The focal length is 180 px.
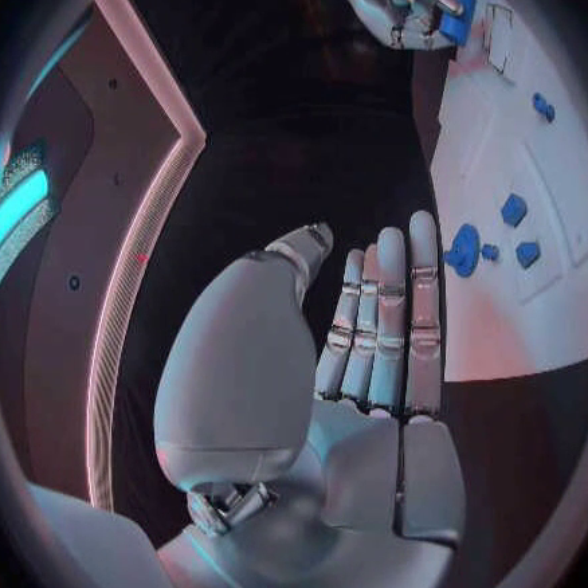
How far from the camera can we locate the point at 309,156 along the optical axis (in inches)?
31.92

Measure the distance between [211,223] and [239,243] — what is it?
0.300 metres

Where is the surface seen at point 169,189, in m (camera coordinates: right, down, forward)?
(-1.098, -0.727, 1.301)

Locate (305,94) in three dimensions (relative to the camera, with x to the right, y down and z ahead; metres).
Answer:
(0.057, -0.936, 0.825)

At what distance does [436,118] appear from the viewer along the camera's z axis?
0.215 metres

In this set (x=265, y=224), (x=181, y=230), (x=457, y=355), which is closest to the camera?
(x=457, y=355)

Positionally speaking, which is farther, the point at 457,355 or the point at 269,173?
the point at 269,173

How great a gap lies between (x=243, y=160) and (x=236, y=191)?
0.206m

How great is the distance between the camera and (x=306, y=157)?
0.816 m

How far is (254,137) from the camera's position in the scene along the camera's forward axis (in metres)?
1.033

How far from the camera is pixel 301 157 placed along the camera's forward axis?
0.829m

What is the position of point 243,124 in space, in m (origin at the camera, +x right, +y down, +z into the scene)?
(-0.395, -1.038, 1.142)

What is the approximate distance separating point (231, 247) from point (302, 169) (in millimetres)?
466

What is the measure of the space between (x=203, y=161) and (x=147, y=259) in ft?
2.707

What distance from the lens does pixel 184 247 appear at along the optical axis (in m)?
1.076

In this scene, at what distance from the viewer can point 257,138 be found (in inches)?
40.09

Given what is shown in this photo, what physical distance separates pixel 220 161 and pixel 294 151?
2.018 feet

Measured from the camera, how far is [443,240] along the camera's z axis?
9.51 inches

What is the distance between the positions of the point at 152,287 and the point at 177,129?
118.1 cm

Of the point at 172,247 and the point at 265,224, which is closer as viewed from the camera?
the point at 265,224

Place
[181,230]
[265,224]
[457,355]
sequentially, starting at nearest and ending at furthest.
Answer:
[457,355] < [265,224] < [181,230]

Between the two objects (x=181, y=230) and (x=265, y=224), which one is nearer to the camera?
(x=265, y=224)

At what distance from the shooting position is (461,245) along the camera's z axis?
0.173 meters
